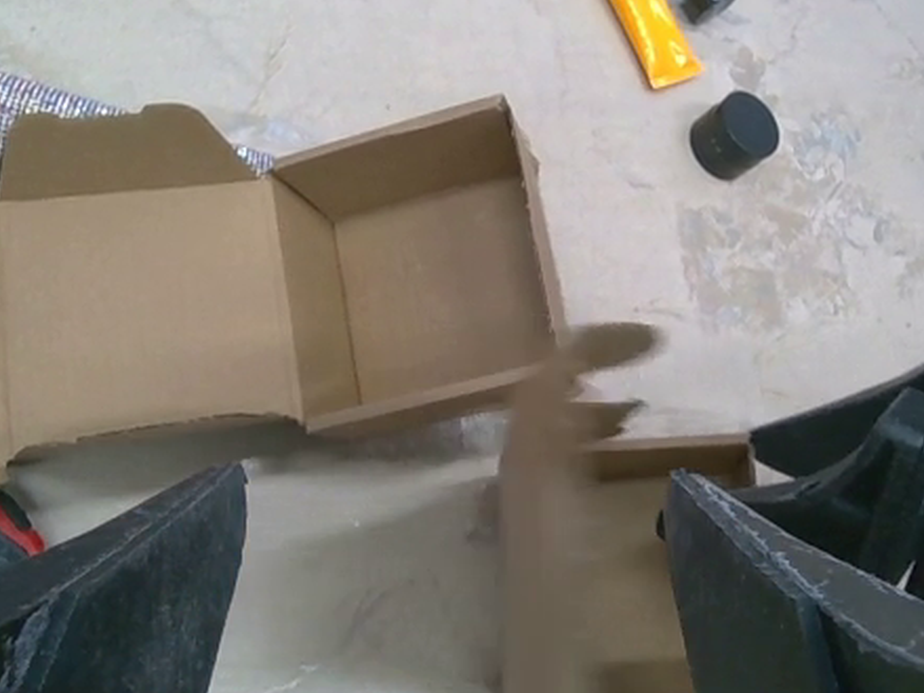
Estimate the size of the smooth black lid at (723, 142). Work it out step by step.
Real size: about 5.2 cm
Edge pixels: (697, 160), (769, 112)
Apparent size = sqrt((769 - 697)^2 + (160 - 112)^2) = 87 px
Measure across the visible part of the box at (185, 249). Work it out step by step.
Real size: about 11.3 cm
Edge pixels: (184, 107), (187, 423)
Apparent size = sqrt((187 - 184)^2 + (423 - 107)^2) = 316 px
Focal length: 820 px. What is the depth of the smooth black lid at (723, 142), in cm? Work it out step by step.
Depth = focal length * real size / apparent size = 820 * 5.2 / 87 = 49.0 cm
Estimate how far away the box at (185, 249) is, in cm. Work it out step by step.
Depth = focal length * real size / apparent size = 820 * 11.3 / 316 = 29.3 cm
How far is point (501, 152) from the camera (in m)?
0.347
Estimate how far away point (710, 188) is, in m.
0.512
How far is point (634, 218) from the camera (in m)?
0.477
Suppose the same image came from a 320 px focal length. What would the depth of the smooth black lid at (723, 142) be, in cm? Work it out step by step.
Depth = focal length * real size / apparent size = 320 * 5.2 / 87 = 19.1 cm
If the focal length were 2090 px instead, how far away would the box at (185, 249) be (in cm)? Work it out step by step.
Depth = focal length * real size / apparent size = 2090 * 11.3 / 316 = 74.7 cm
